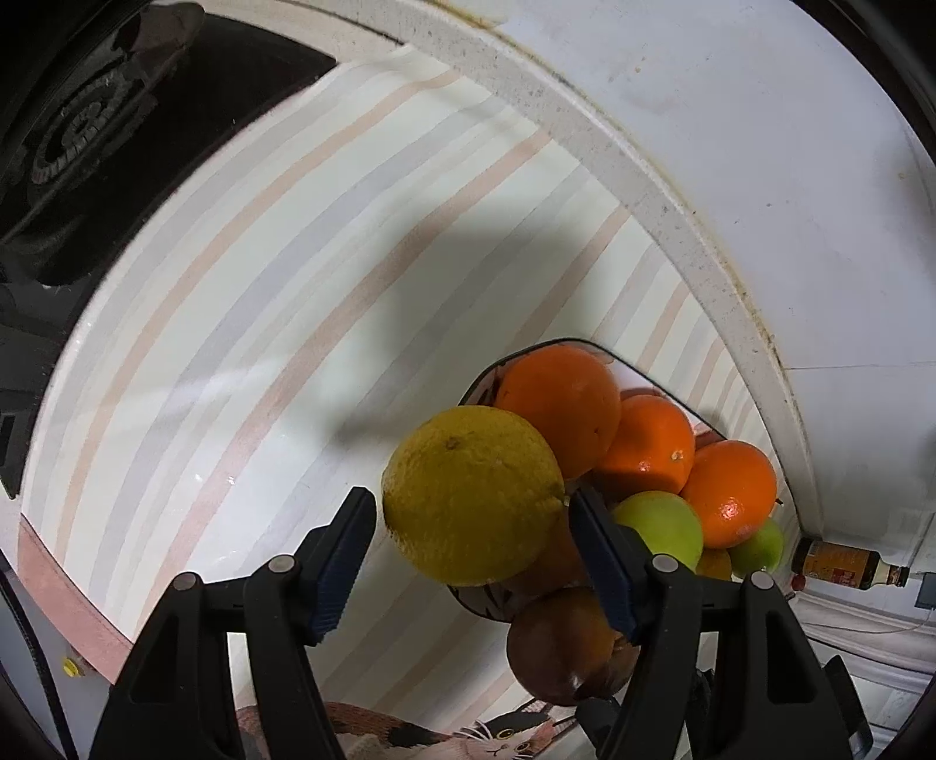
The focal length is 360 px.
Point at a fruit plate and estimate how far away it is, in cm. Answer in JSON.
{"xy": [495, 603], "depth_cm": 16.9}
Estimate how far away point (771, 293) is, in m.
0.198
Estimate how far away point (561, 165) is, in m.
0.211
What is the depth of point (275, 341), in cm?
15.8
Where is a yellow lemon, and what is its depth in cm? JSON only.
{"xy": [472, 486], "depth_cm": 9.5}
